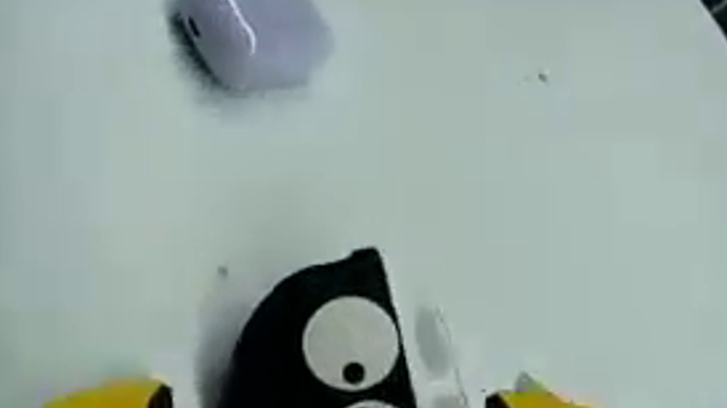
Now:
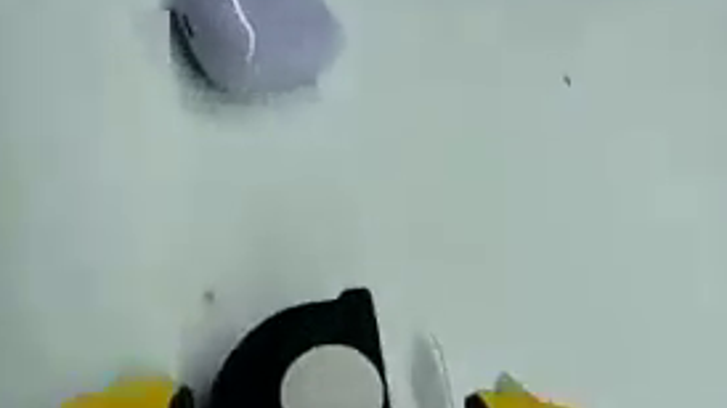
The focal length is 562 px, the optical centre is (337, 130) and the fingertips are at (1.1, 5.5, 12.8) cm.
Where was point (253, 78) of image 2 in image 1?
[252, 75]
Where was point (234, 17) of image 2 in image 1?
[235, 19]
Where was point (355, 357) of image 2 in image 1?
[370, 307]
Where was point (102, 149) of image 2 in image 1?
[113, 141]
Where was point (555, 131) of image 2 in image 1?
[539, 126]
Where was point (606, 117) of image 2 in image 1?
[585, 115]
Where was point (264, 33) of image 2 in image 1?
[262, 34]
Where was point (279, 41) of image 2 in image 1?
[277, 40]
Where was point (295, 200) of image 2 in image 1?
[296, 186]
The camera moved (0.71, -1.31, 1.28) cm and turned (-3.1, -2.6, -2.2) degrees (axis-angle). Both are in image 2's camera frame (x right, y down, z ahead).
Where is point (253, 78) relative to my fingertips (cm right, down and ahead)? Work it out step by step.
In image 1: (252, 75)
Lens distortion: small
Corrected for the turn = (252, 75) rotated by (3.1, 2.6, 2.2) degrees = (280, 42)
Disparity in y = 42 - 78 = -36 px
Pixels from centre = 42 - 130 = -88 px
Depth = (focal length · move down - pixels from centre · move ahead) / disparity = (562 · (-1.31) - (-88) · 1.28) / (-36) = (-736.22 - (-112.64)) / (-36) = -623.58 / (-36) = 17.3 cm
Right of the camera = (x - centre x) · depth / focal length = (253 - 337) · 17.3 / 562 = -2.6 cm
Down from the camera = (y - centre y) · depth / focal length = (78 - 130) · 17.3 / 562 = -1.6 cm
From the fingertips = (right, down, depth) - fingertips = (-2.6, -1.6, 17.3) - (1.1, 5.5, 12.8) = (-3.7, -7.1, 4.5) cm
Between the fingers? no
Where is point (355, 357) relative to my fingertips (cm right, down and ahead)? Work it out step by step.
In image 1: (370, 307)
Lens distortion: too large to triangulate
Depth by eye ≈ 10.9 cm
Right of the camera ≈ 0.4 cm
Down from the camera ≈ 4.7 cm
From the fingertips = (right, down, depth) - fingertips = (0.4, 4.7, 10.9) - (1.1, 5.5, 12.8) = (-0.7, -0.8, -1.9) cm
Between the fingers? yes
